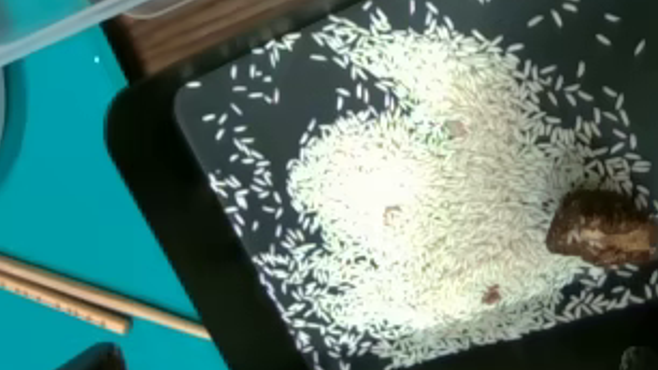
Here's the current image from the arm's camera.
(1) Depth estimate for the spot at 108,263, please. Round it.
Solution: 37 centimetres
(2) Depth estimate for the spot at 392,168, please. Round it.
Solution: 30 centimetres
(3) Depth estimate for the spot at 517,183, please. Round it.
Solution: 29 centimetres
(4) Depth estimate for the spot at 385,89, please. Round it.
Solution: 29 centimetres
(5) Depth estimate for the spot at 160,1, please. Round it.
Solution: 31 centimetres
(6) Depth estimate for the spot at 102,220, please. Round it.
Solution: 36 centimetres
